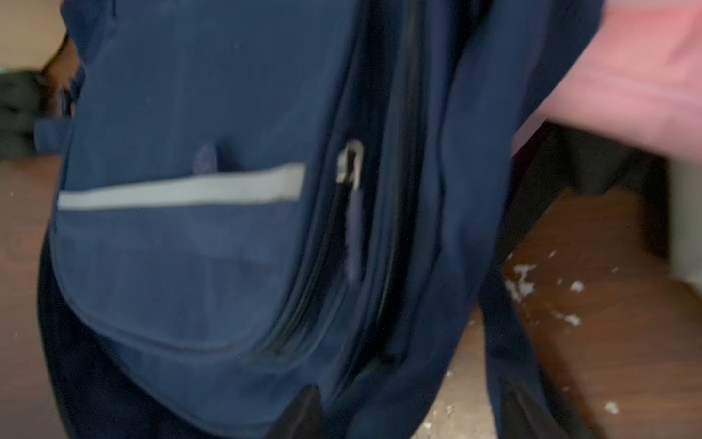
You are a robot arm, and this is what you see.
Q: closer one? the spot at (37, 35) / the spot at (288, 103)
A: The spot at (288, 103)
Q: How far does the spot at (680, 381) lie from the point of view of this shot? A rough figure will do. Spell it out.
A: Thirteen centimetres
Q: how far is the spot at (617, 357) from the spot at (115, 368) in real life
A rough figure will do. Spell it out.
A: Twenty-nine centimetres
Q: Tell me the distance from the viewpoint to the spot at (235, 180). A rough figure will do. Spell it out.
A: Twelve centimetres
Q: At what distance from the camera does the spot at (69, 188) appear? A rough figure will do. Spell it out.
A: Twenty-one centimetres
Q: For this image, determine the depth of the spot at (617, 357). A rough figure will do. Spell it out.
A: Fifteen centimetres
